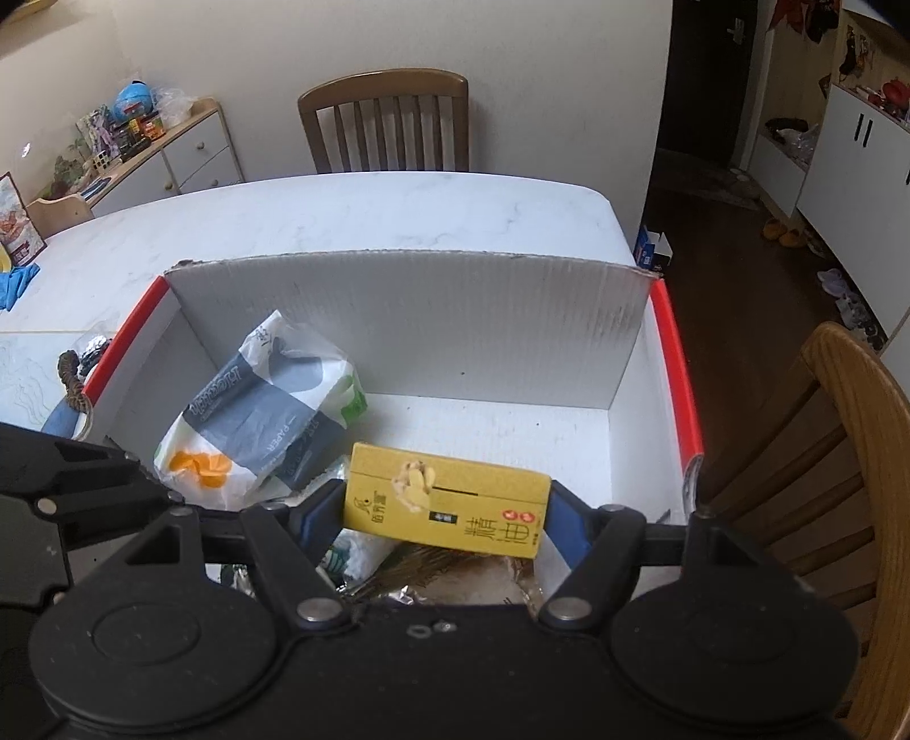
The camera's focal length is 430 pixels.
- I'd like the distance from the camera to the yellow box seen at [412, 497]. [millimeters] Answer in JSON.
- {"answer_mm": 129}
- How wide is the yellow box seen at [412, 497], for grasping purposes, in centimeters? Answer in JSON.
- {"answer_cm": 2.8}
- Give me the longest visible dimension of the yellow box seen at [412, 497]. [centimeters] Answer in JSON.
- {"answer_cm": 6.3}
